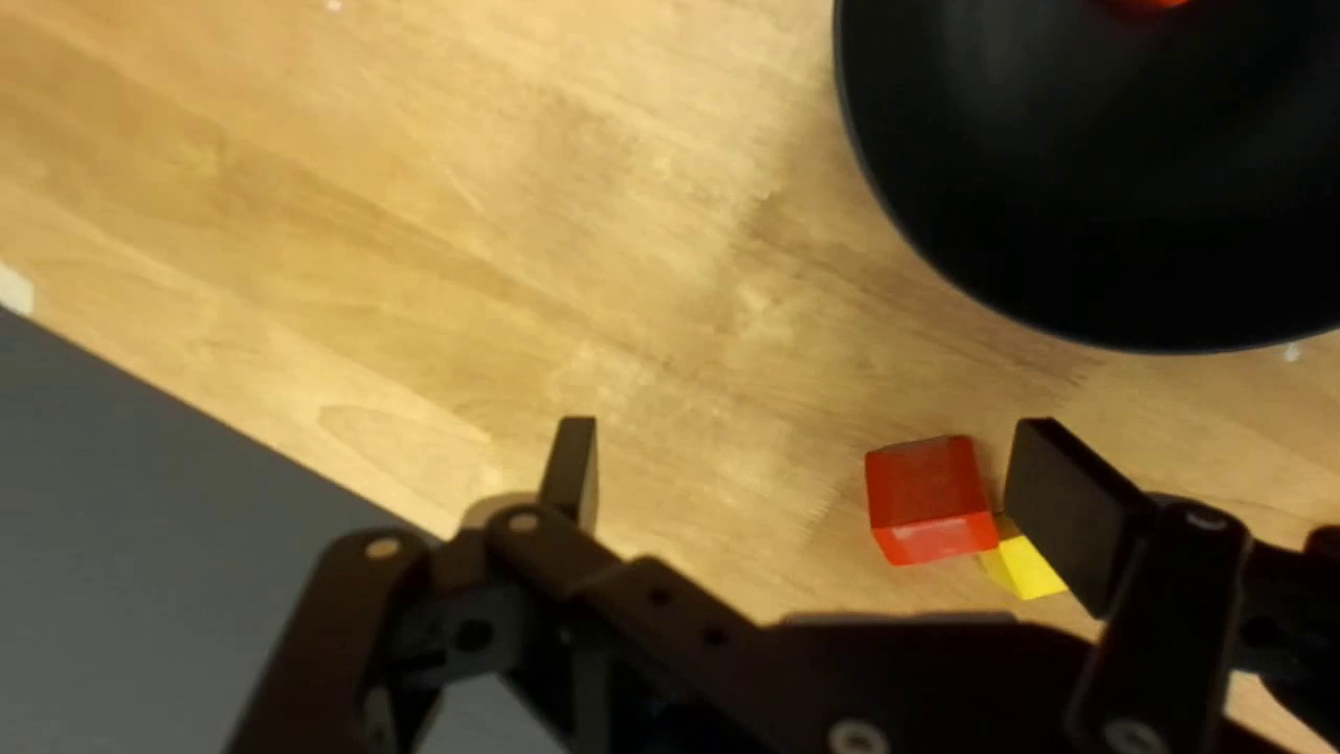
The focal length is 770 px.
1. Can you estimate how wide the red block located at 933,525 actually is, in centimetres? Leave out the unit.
4.0
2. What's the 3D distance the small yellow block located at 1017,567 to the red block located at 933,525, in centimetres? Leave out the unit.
4.0
